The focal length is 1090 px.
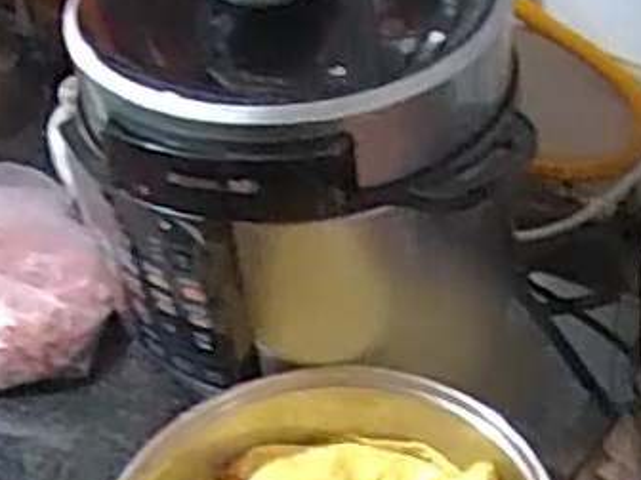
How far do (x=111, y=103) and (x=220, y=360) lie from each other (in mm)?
167

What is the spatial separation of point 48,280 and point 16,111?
0.387 metres

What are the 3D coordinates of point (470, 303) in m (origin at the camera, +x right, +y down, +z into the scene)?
(0.114, 0.049, 0.825)

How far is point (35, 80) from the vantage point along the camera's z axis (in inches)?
43.17

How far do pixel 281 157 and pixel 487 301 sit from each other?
319 millimetres

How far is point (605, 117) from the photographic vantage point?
0.854 meters

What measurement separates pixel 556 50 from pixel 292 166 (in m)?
0.340

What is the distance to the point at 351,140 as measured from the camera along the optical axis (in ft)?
1.857

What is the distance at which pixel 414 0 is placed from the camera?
2.575 ft

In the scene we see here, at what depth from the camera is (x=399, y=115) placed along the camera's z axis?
578 mm

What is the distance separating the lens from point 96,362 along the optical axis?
2.588ft

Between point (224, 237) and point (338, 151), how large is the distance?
82mm

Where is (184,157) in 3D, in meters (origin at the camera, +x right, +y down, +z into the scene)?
(-0.069, -0.042, 0.573)

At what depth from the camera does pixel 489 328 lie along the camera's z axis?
82.3cm

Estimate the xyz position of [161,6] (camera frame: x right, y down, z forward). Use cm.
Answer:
(-11.2, -16.5, 81.1)

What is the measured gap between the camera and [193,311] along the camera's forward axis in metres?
0.640

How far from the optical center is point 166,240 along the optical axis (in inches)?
24.09

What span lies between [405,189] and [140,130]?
0.462 ft
